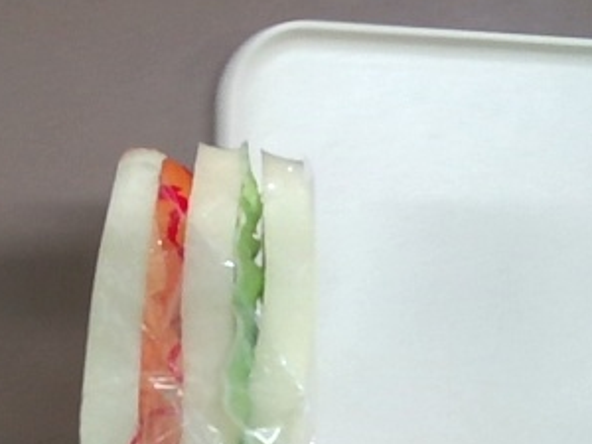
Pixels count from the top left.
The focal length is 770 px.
1. Estimate the distance from the camera to the sandwich seen at (194, 397). Give it in cm. Round it.
around 15 cm
2. ok so point (137, 340) and point (492, 184), which one is further away from the camera in this shot
point (492, 184)
3. Is point (444, 44) less than 20 cm away from where the picture was taken? (yes/no)
no
4. how far apart point (563, 56) and the sandwich seen at (194, 397)
Give it in cm. Round it.
around 26 cm
5. Along the viewing direction, how far away is point (117, 326) in cm? Round it.
around 16 cm
6. Say how far point (304, 62) is from point (441, 36). Give it in cm. Round it.
around 6 cm
7. From point (137, 340), how far is point (492, 184) in cm? Round it.
around 23 cm
8. What's the z-distance of point (304, 62) from the camera in cm? Round it.
around 34 cm
